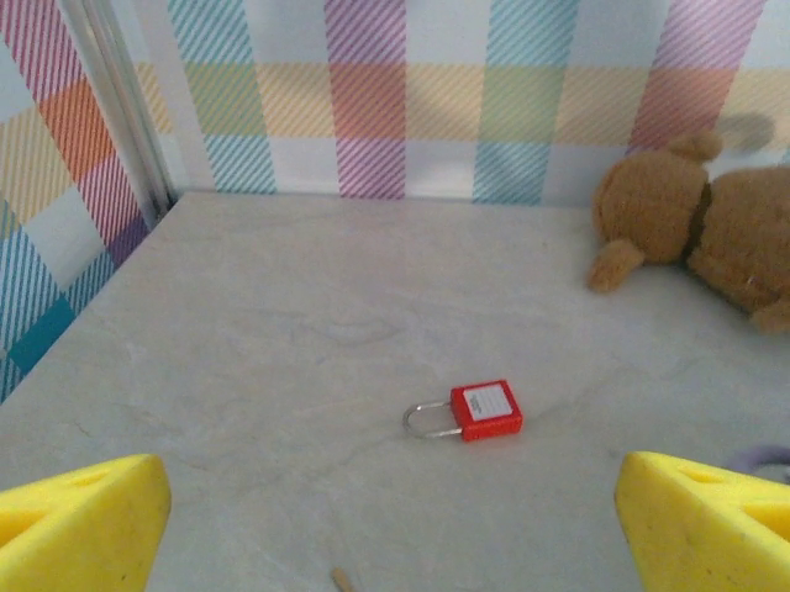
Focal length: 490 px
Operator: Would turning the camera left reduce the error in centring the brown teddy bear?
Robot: no
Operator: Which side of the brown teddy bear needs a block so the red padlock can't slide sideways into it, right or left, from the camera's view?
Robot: left
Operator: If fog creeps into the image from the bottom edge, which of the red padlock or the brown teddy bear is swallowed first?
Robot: the red padlock
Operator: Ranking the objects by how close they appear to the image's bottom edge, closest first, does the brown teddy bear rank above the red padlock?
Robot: no
